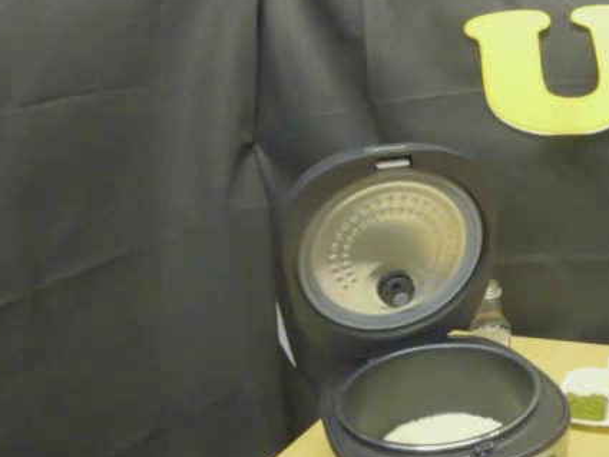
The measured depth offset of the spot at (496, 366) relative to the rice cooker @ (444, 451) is 12.4 centimeters.
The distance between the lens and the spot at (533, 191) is 77.4 centimeters.
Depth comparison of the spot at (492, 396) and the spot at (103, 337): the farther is the spot at (103, 337).
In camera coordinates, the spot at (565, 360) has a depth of 68.6 centimeters.
